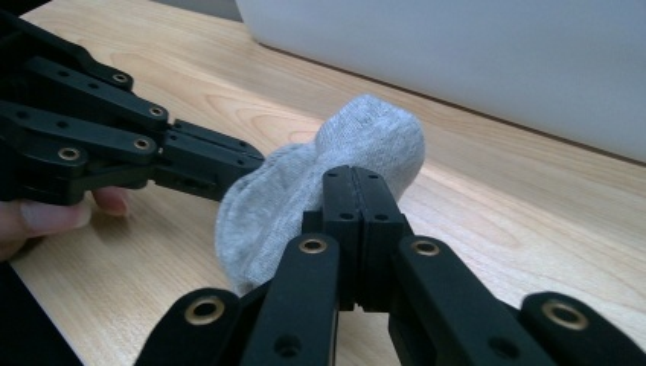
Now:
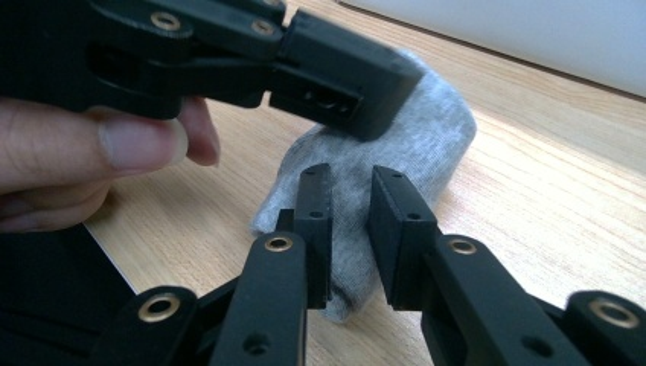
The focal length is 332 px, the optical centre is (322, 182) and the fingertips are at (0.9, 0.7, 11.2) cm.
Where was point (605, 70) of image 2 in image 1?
[472, 98]
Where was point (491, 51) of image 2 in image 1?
[384, 82]
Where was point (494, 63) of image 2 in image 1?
[385, 93]
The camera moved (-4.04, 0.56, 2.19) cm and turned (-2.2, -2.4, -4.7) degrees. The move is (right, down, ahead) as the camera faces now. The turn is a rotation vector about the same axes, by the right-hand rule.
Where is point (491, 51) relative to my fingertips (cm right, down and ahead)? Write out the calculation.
Same point in image 1: (384, 82)
Lens distortion: small
With the camera's turn undone = (384, 82) rotated by (2.2, 2.4, 4.7) degrees = (408, 73)
Disparity in x = 408 − 491 = -83 px
Pixels from centre = 408 − 322 = 86 px
Depth = (focal length × move right − pixels from centre × move ahead) / disparity = (332 × (-4.04) − 86 × 2.19) / (-83) = (-1341.28 − 188.34) / (-83) = -1529.62 / (-83) = 18.4 cm
Right of the camera = (x − centre x) × depth / focal length = (491 − 322) × 18.4 / 332 = 9.4 cm
Down from the camera = (y − centre y) × depth / focal length = (51 − 182) × 18.4 / 332 = -7.3 cm
Offset = (right, down, depth) − fingertips = (9.4, -7.3, 18.4) − (0.9, 0.7, 11.2) = (8.5, -8.0, 7.2) cm
Between the fingers? no
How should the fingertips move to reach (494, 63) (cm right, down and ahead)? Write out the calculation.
Same point in image 1: (385, 93)
Lens distortion: small
With the camera's turn undone = (385, 93) rotated by (2.2, 2.4, 4.7) degrees = (408, 84)
Disparity in x = 408 − 494 = -86 px
Pixels from centre = 408 − 322 = 86 px
Depth = (focal length × move right − pixels from centre × move ahead) / disparity = (332 × (-4.04) − 86 × 2.19) / (-86) = (-1341.28 − 188.34) / (-86) = -1529.62 / (-86) = 17.8 cm
Right of the camera = (x − centre x) × depth / focal length = (494 − 322) × 17.8 / 332 = 9.2 cm
Down from the camera = (y − centre y) × depth / focal length = (63 − 182) × 17.8 / 332 = -6.4 cm
Offset = (right, down, depth) − fingertips = (9.2, -6.4, 17.8) − (0.9, 0.7, 11.2) = (8.3, -7.1, 6.6) cm
Between the fingers? no
